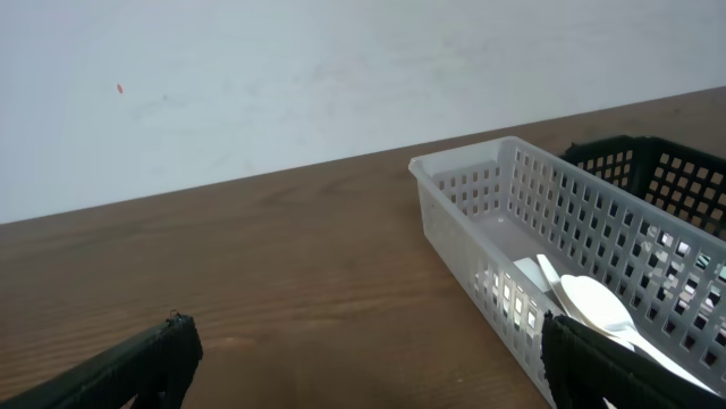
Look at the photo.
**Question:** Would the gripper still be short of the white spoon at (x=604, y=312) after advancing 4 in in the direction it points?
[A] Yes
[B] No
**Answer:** [A] Yes

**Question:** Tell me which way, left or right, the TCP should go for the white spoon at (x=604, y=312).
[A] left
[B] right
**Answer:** [B] right

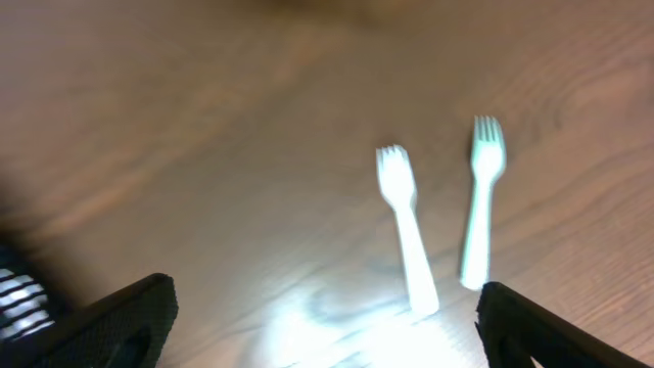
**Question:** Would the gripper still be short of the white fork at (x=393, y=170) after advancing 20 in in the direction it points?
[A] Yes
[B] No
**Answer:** [B] No

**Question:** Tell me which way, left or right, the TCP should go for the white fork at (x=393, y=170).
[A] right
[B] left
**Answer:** [A] right

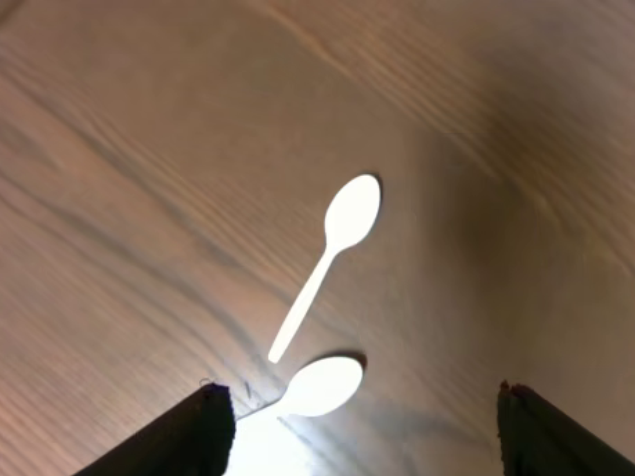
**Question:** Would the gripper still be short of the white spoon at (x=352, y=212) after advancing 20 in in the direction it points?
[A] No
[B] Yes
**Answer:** [A] No

